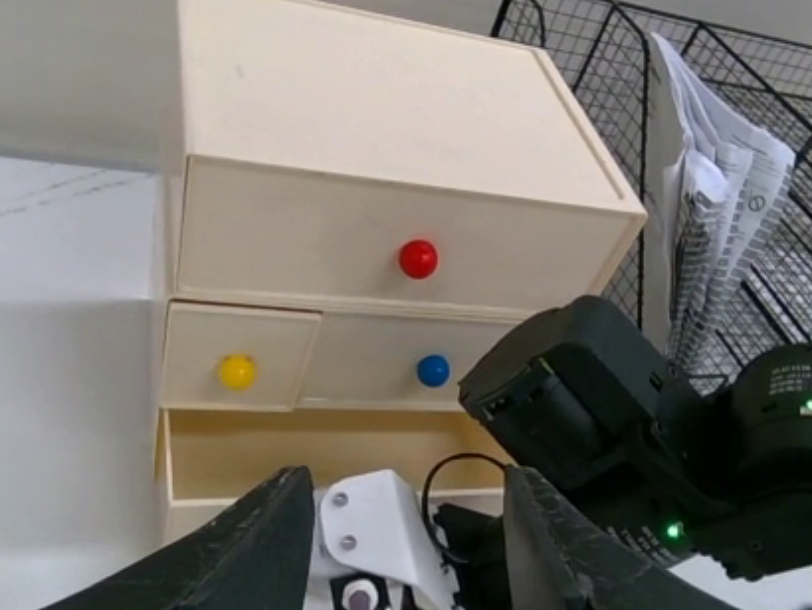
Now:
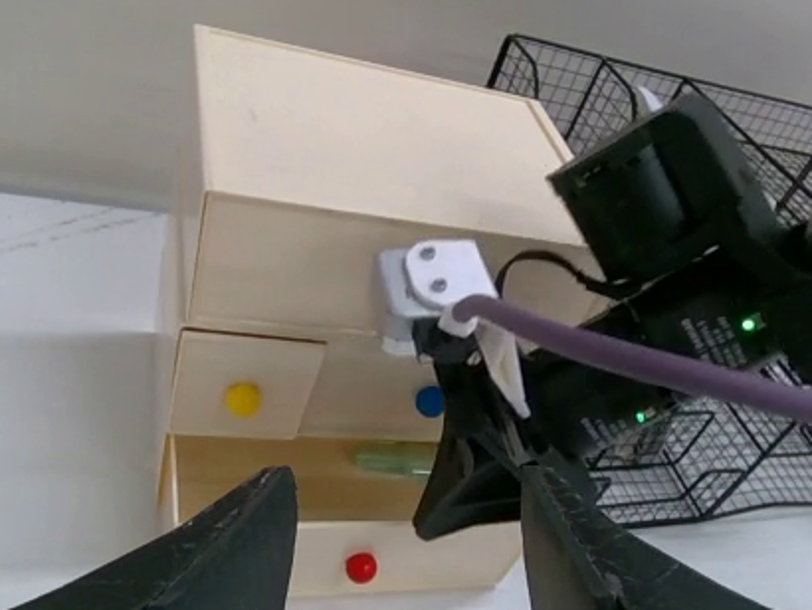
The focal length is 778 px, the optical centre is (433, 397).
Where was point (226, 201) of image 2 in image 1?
[210, 164]
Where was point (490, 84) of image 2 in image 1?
[494, 32]
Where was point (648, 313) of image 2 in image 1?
moved
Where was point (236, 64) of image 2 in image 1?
[221, 15]
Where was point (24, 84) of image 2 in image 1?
[7, 39]
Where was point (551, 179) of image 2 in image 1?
moved
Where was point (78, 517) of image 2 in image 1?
[73, 493]
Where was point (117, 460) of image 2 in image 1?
[113, 433]
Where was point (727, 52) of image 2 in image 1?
out of view
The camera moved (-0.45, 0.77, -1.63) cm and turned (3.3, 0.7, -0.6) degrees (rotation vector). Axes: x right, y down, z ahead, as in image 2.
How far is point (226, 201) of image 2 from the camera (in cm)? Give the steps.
Match in image 1: (210, 164)
Lens distortion: small
With the camera's turn undone = (210, 164) rotated by (-3.3, -0.7, 0.6) degrees = (205, 209)
Shift in x = 205 - 226 = -21 px
Pixels from centre = 205 - 433 = -228 px
Depth = (focal length * move right - pixels from centre * move ahead) / shift = (778 * (-0.45) - (-228) * (-1.63)) / (-21) = (-350.1 - 371.64) / (-21) = -721.74 / (-21) = 34.4 cm
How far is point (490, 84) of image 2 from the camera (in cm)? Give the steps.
Match in image 1: (494, 32)
Lens distortion: small
With the camera's turn undone = (494, 32) rotated by (-3.3, -0.7, 0.6) degrees = (487, 86)
Shift in x = 487 - 490 = -3 px, too small to triangulate
Depth ~ 61.7 cm
